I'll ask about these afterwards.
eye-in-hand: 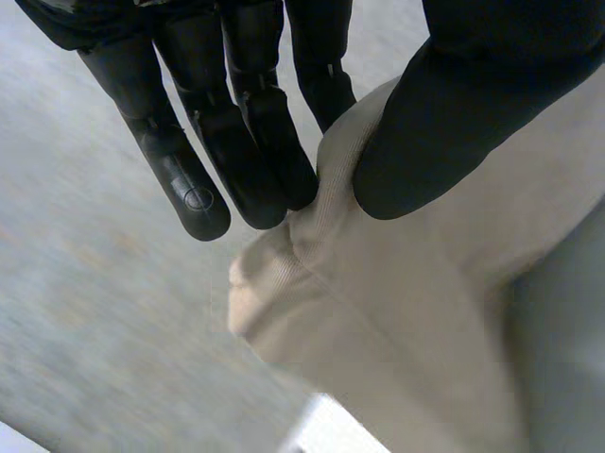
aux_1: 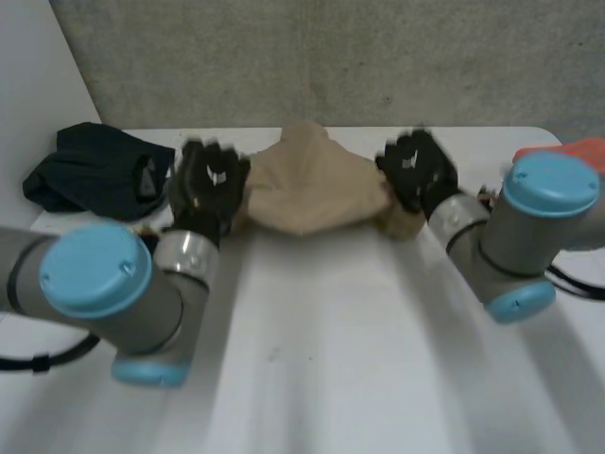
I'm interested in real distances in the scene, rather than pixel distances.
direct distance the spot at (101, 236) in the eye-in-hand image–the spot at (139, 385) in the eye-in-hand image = 24.7 centimetres
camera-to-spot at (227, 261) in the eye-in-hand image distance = 61.7 centimetres
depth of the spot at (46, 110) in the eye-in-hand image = 60.5 centimetres
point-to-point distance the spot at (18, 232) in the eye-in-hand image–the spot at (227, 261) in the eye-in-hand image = 33.2 centimetres
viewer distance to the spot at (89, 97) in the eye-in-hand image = 61.4 centimetres
